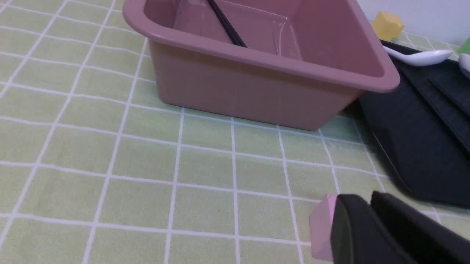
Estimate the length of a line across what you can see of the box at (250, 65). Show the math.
Real span ~ 20.9 cm
Endpoints: (153, 65), (393, 65)
Span in pixels = 393 - 153 = 240 px
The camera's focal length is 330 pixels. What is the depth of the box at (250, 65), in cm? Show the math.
Depth = focal length * real span / span in pixels = 330 * 20.9 / 240 = 28.7 cm
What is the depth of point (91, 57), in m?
0.333
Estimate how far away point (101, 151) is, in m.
0.260
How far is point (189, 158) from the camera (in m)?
0.279
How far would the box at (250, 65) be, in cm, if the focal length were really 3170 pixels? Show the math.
Depth = focal length * real span / span in pixels = 3170 * 20.9 / 240 = 276.1 cm
